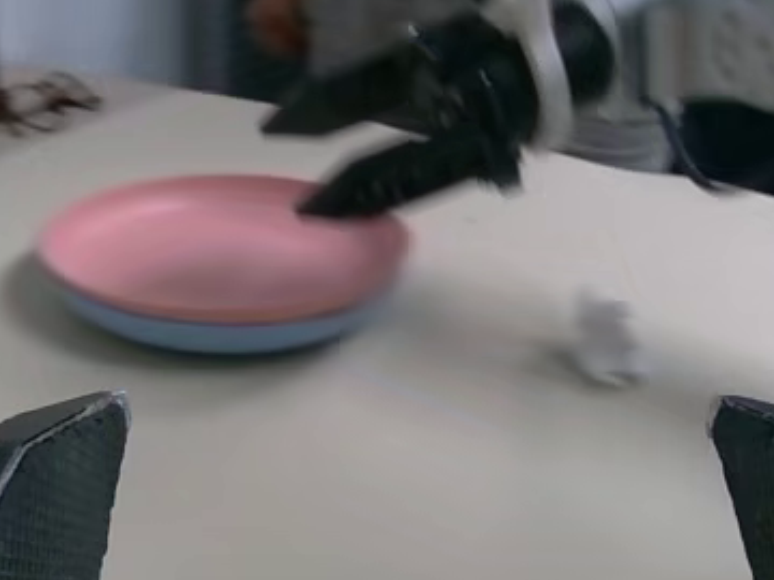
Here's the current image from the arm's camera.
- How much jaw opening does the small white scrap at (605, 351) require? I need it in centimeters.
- It measures about 3.3 centimeters.
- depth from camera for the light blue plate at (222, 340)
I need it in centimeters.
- It's 37.1 centimeters away.
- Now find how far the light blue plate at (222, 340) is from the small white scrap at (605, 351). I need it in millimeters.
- 185 millimeters
